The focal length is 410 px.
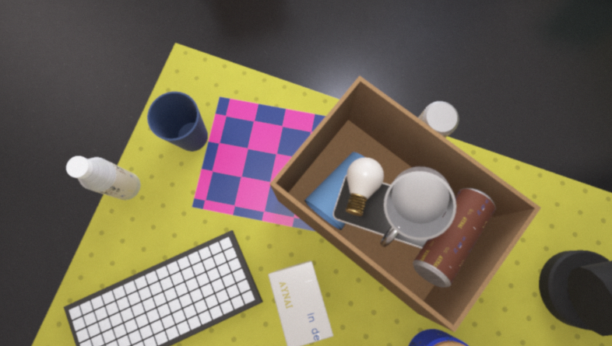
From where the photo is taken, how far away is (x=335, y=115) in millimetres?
593

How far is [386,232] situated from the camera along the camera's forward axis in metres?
0.579

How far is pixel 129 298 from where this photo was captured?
0.667m

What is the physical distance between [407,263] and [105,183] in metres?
0.497

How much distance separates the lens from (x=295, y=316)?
20.08 inches

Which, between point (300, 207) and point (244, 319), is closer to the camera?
point (300, 207)

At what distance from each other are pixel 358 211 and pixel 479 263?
186 millimetres

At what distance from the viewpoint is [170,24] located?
5.814ft

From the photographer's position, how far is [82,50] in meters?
1.747

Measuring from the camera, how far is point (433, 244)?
0.530m

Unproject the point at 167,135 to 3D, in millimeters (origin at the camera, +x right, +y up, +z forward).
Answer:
(-232, 62, 682)

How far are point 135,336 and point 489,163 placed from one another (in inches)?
26.16

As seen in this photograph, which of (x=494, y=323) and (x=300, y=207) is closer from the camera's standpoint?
(x=300, y=207)

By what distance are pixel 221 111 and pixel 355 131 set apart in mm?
247

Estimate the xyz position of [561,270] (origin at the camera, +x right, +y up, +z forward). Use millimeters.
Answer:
(407, -155, 660)

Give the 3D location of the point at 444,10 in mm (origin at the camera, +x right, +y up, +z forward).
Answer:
(604, 706, 1786)

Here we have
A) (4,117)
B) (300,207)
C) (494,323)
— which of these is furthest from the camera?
(4,117)

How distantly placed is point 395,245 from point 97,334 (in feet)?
1.674

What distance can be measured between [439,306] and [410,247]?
121 mm

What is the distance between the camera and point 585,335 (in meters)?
0.673

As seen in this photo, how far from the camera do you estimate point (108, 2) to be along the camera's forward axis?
1793mm

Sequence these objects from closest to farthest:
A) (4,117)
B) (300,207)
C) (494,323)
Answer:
(300,207)
(494,323)
(4,117)

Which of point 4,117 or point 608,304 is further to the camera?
point 4,117
